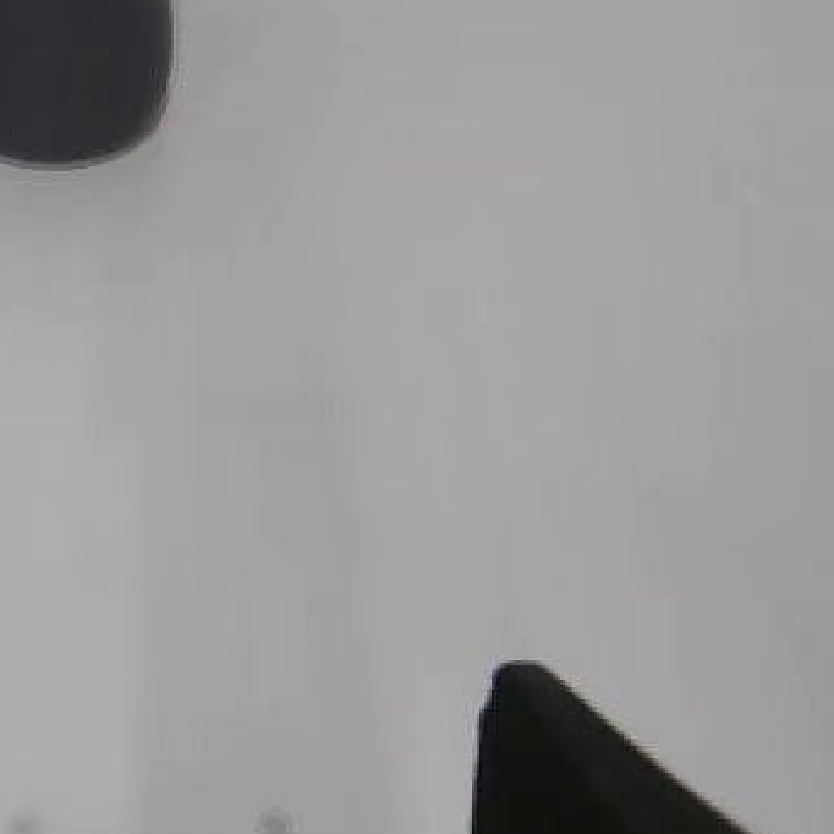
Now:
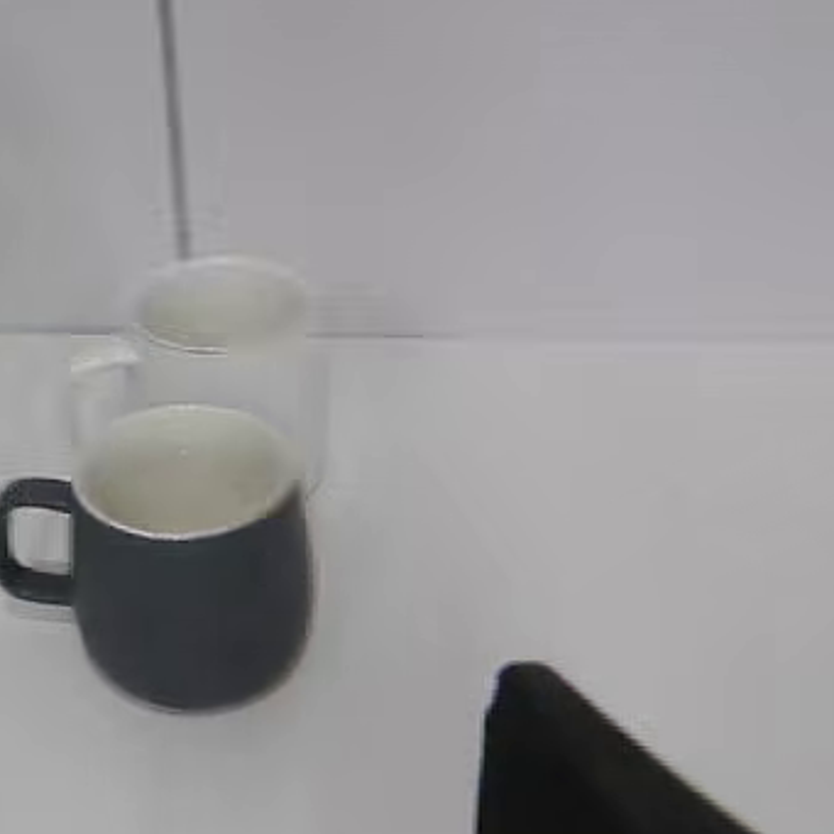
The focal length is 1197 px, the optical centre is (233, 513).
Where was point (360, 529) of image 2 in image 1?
[229, 15]
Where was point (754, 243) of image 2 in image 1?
out of view
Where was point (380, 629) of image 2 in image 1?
[244, 103]
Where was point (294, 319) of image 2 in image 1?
out of view
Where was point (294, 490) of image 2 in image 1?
out of view
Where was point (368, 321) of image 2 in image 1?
out of view
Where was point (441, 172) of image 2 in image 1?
out of view
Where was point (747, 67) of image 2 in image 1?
out of view
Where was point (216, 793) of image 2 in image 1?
[77, 235]
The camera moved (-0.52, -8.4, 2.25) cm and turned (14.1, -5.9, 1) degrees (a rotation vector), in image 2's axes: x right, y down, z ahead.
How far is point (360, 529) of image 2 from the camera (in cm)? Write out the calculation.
Match in image 1: (229, 15)
Lens distortion: small
Without the rotation = (229, 15) rotated by (-14.1, 5.9, -1) degrees = (344, 332)
Disparity in y = 332 - 529 = -197 px
Pixels from centre = 332 - 513 = -181 px
Depth = (focal length · move down - pixels from centre · move ahead) / disparity = (1197 · (-8.4) - (-181) · 2.25) / (-197) = (-10054.8 - (-407.25)) / (-197) = -9647.55 / (-197) = 49.0 cm
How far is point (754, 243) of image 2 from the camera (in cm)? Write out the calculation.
Match in image 1: out of view, so can't triangulate
Depth ≈ 59.0 cm
